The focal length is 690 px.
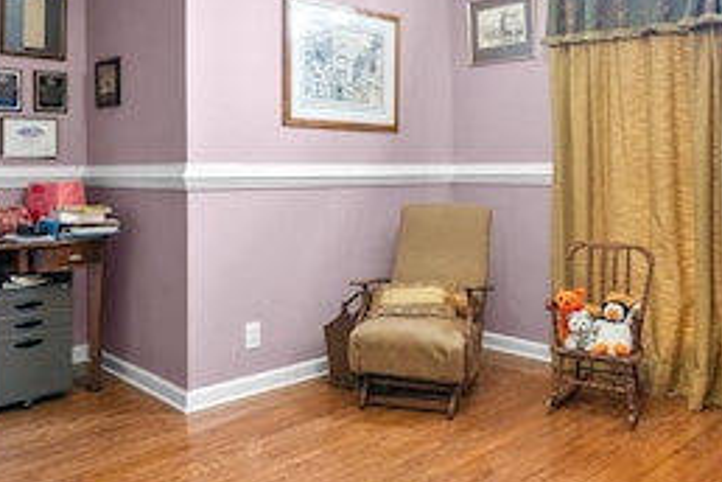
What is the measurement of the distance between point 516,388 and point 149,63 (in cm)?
236

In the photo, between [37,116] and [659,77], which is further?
[37,116]

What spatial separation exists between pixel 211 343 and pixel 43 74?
1740mm

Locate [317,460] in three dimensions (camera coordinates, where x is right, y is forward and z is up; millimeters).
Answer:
(-144, 2703, -788)

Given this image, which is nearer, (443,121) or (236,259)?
(236,259)

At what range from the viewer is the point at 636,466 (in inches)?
101

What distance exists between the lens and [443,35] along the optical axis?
401 centimetres

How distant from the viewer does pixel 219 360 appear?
3318 mm

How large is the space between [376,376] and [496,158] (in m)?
1.47

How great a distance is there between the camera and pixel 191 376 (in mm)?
3228

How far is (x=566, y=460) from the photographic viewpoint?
8.59 ft

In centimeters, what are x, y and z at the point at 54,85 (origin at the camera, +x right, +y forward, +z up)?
(-163, 376, 86)

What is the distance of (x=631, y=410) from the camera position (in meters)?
2.92

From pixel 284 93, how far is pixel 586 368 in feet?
6.54

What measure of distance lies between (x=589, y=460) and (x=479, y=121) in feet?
6.62

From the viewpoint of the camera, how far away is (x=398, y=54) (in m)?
3.81

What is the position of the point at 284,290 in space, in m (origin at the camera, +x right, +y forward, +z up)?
(-0.36, 3.54, -0.21)

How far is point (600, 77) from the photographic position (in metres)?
3.28

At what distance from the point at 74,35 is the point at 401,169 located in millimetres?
1940

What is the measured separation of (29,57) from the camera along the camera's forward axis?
367cm
